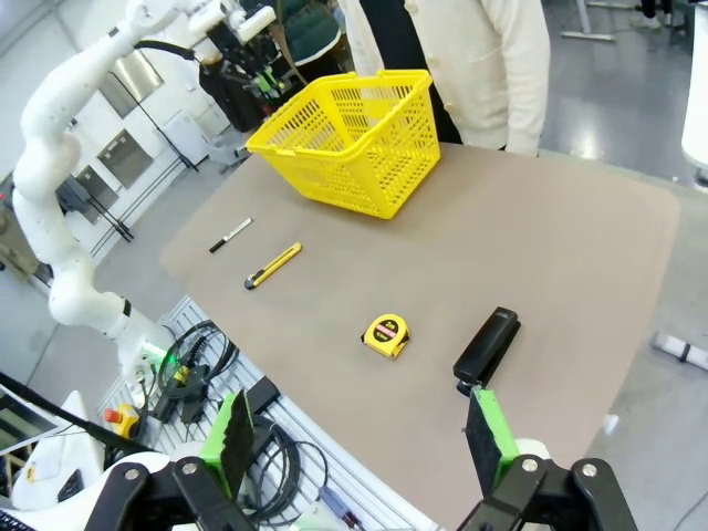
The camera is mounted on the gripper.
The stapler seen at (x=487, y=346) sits 46.2cm from the camera.
